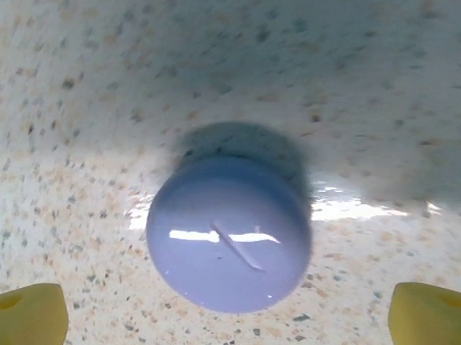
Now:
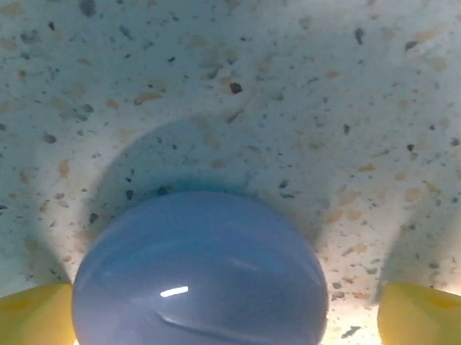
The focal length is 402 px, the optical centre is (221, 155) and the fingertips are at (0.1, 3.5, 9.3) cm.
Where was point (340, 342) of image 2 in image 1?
[290, 323]
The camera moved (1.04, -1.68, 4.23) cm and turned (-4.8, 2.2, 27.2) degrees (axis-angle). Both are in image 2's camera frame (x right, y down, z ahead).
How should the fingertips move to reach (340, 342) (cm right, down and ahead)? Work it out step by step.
In image 1: (290, 323)
Lens distortion: small
With the camera's turn undone = (290, 323) rotated by (4.8, -2.2, -27.2) degrees = (332, 240)
Shift in y = 240 − 342 = -102 px
Pixels from centre = 240 − 155 = 85 px
Depth = (focal length × move down − pixels from centre × move ahead) ÷ shift = (402 × (-1.68) − 85 × 4.23) ÷ (-102) = (-675.36 − 359.55) ÷ (-102) = -1034.91 ÷ (-102) = 10.1 cm
Right of the camera = (x − centre x) × depth ÷ focal length = (340 − 221) × 10.1 ÷ 402 = 3.0 cm
Down from the camera = (y − centre y) × depth ÷ focal length = (342 − 155) × 10.1 ÷ 402 = 4.7 cm
From the fingertips = (right, down, depth) − fingertips = (3.0, 4.7, 10.1) − (0.1, 3.5, 9.3) = (2.9, 1.2, 0.8) cm
Between the fingers? maybe
